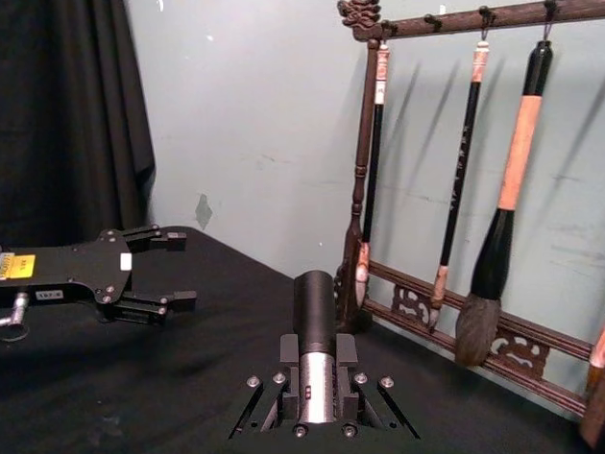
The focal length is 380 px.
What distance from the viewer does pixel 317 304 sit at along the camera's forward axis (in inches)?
6.46

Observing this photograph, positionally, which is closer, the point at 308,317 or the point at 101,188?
the point at 308,317

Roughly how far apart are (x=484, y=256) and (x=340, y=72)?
11.41 inches

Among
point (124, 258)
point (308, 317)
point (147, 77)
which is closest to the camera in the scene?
point (308, 317)

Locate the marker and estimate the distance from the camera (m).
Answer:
(315, 343), 0.153 m

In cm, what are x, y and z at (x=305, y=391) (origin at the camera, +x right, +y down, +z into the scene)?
(0.1, 6.2, 14.2)

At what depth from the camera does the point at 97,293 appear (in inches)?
11.41

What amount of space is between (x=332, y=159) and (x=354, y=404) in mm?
396

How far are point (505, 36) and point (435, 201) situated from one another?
0.161 m

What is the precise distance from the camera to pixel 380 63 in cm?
33.0

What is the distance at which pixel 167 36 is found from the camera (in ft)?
2.486

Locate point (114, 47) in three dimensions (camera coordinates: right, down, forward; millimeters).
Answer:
(-426, -408, 847)

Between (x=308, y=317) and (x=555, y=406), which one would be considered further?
(x=555, y=406)

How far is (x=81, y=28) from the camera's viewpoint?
0.811m

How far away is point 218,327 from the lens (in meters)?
0.464

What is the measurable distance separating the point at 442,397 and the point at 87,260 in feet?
1.137

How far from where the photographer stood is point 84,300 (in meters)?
0.304

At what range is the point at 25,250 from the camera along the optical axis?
0.308 meters
